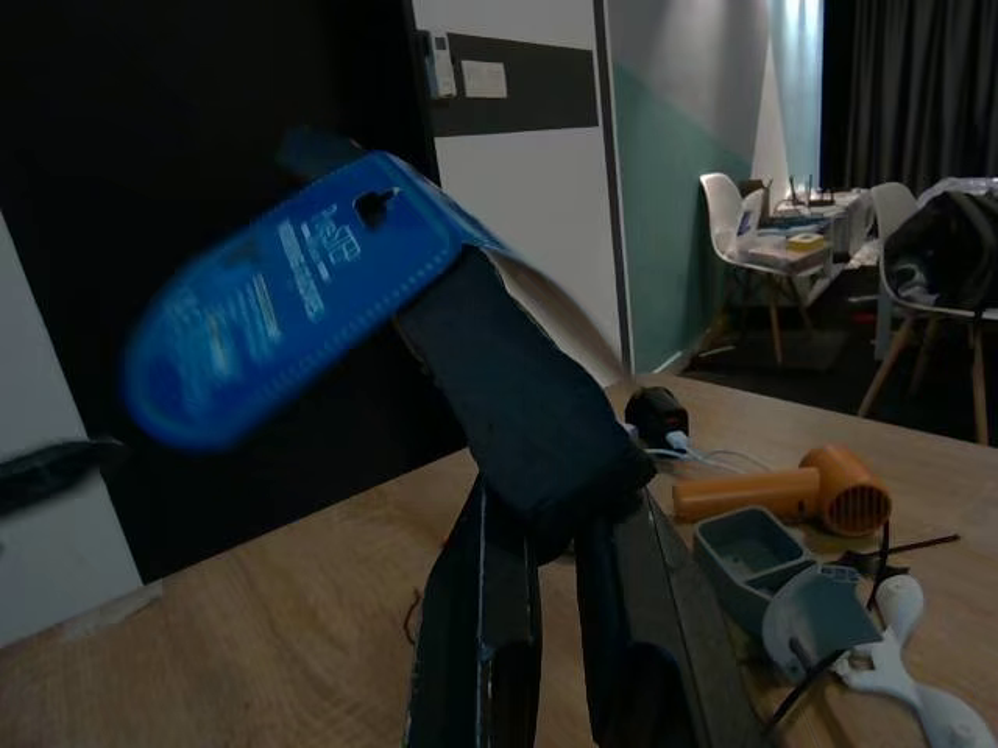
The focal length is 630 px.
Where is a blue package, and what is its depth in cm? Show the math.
Pixel: (278, 299)
Opposite edges: (129, 411), (440, 192)
Span in the image = √((440 − 129)² + (411 − 192)²) = 380 px
True span ≈ 7.5 cm
Depth = focal length × true span / span in the image = 630 × 7.5 / 380 = 12.4 cm
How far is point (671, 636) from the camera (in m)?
0.066
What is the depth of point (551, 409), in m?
0.085
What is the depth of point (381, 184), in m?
0.138
